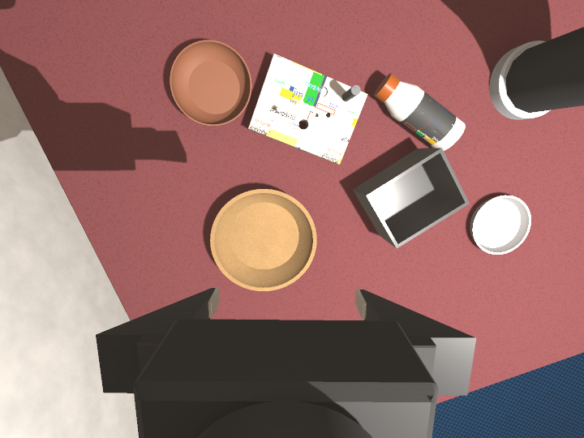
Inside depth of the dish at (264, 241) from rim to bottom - 25 mm
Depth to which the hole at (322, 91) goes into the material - 3 mm
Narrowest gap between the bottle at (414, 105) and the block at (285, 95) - 9 mm
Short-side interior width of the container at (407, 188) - 68 mm
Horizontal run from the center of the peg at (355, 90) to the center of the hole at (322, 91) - 28 mm
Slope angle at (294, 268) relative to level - 60°
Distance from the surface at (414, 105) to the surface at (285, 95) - 148 mm
